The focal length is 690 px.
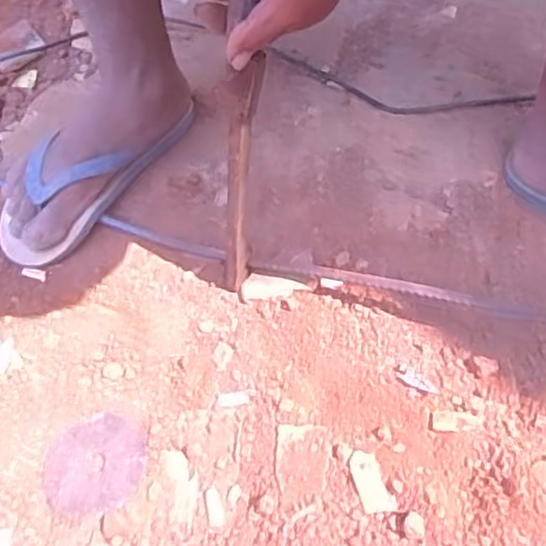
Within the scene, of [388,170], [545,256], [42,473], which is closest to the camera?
[42,473]

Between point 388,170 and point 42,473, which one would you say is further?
point 388,170

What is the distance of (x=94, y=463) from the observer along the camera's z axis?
55.7 cm

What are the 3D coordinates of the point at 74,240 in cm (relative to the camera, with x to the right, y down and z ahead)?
(-19.2, -3.6, 68.1)

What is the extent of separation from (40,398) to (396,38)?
0.583 m

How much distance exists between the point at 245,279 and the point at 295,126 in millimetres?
210

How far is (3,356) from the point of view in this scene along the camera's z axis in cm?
61.5

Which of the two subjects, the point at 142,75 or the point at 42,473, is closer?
the point at 42,473

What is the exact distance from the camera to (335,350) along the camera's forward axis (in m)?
0.586

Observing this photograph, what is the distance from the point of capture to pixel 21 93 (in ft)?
2.831

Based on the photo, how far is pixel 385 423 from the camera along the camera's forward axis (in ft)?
1.775

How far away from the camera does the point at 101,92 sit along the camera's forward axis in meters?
0.675

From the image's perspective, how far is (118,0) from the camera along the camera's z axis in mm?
594

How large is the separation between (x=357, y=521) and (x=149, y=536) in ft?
0.490

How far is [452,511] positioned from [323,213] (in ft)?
0.973

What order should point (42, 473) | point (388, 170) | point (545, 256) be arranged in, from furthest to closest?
point (388, 170) > point (545, 256) > point (42, 473)

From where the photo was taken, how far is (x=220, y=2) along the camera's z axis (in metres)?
0.429

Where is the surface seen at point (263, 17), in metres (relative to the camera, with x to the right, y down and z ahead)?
(-0.006, -0.160, 0.406)

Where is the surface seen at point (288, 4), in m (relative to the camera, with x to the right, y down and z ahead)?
(0.009, -0.163, 0.394)

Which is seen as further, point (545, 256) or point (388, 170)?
point (388, 170)

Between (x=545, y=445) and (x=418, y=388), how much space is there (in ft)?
0.320

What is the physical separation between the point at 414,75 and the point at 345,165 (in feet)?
0.564

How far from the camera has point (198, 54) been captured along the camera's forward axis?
34.37 inches
